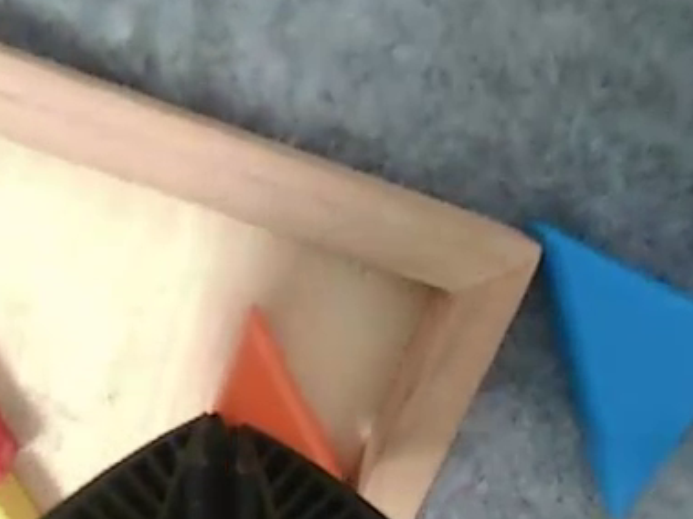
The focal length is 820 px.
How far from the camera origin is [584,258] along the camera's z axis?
11.2 cm

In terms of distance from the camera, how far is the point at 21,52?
100 millimetres

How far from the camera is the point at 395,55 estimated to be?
0.109 meters

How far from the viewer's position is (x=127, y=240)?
11.3cm

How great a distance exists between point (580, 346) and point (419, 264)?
0.085 feet

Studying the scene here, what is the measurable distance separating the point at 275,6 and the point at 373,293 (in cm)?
4.1

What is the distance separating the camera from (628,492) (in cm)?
12.3

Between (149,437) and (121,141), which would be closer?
(121,141)

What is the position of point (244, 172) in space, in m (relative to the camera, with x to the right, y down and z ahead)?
(-0.013, -0.011, 0.104)

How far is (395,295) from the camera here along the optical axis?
119 mm

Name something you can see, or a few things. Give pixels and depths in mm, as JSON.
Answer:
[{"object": "tray", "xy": [143, 134], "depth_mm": 102}, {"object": "orange triangle", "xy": [273, 388], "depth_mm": 120}]

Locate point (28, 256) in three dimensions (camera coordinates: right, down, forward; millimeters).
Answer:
(-45, 0, 113)

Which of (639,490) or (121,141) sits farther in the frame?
(639,490)

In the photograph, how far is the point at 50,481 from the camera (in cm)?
12.4

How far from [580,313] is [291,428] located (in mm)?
44

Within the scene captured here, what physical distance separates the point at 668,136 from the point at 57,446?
9.8 cm

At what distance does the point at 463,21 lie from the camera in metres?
0.108
